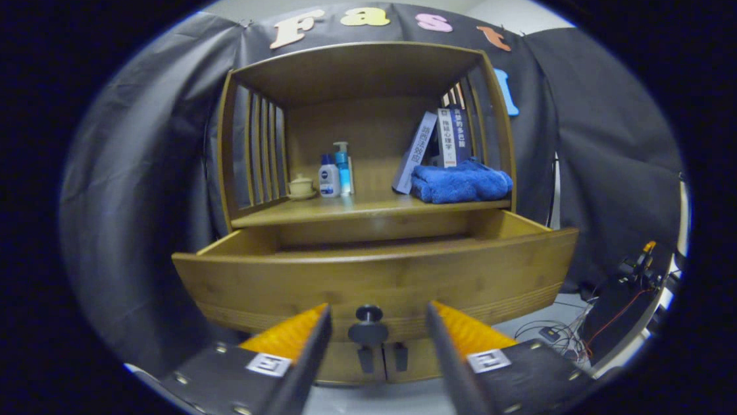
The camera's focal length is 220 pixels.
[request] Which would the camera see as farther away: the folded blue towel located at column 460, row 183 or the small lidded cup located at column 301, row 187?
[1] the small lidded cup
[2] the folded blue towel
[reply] [1] the small lidded cup
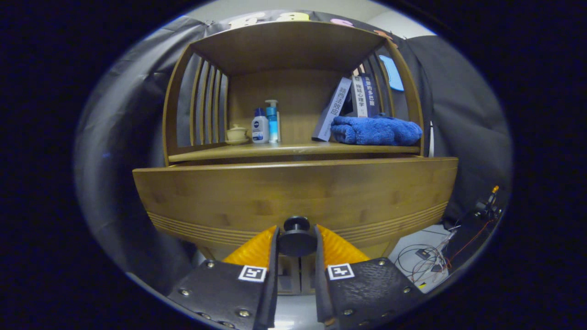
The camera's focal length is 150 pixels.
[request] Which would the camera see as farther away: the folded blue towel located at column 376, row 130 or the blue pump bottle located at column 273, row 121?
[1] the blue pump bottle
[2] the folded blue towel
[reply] [1] the blue pump bottle
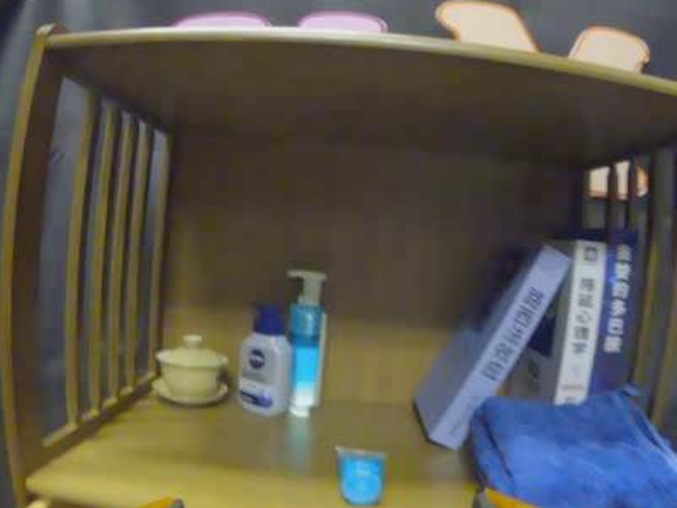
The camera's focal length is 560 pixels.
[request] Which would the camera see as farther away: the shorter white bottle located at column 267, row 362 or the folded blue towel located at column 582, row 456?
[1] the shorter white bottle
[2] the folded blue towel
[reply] [1] the shorter white bottle
